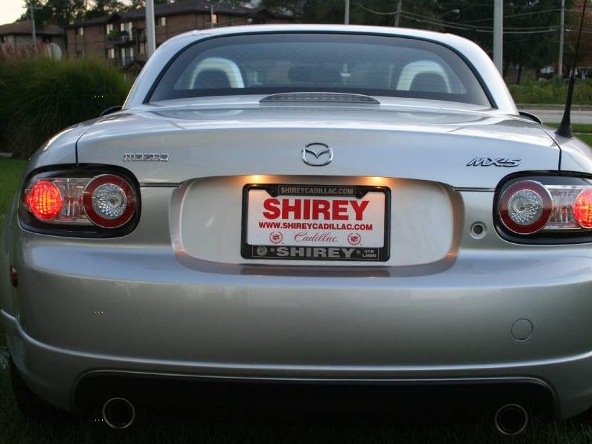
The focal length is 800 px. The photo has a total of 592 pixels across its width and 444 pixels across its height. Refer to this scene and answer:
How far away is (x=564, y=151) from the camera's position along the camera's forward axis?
229 cm

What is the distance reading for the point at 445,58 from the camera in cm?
351

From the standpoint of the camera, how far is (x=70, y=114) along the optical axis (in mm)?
15202

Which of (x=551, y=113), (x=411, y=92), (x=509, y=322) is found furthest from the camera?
(x=551, y=113)

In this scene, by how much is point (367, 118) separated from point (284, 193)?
0.42 m

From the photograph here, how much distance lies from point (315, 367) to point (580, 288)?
2.47ft

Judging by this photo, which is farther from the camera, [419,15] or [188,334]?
[419,15]

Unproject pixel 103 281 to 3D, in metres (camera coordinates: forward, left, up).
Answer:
(2.14, 0.51, -0.16)

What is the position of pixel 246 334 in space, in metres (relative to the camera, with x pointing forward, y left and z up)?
(2.09, 0.13, -0.29)

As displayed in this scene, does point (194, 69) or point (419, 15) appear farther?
point (419, 15)

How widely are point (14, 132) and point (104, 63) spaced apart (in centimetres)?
243

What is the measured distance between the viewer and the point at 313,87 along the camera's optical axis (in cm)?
335

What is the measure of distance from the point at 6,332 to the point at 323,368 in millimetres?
1077

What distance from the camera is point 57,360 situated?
2.24 metres

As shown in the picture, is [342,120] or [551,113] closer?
[342,120]

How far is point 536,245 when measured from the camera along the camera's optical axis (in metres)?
2.19

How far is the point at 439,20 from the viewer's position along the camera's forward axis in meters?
72.6

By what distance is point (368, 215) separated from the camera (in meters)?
2.16

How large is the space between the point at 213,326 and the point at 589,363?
41.6 inches

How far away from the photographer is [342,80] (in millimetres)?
3420

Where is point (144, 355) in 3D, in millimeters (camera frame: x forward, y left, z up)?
(2145, 404, -358)

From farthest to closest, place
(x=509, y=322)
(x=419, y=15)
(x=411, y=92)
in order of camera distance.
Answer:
(x=419, y=15) > (x=411, y=92) > (x=509, y=322)

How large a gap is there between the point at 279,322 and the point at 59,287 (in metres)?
0.62
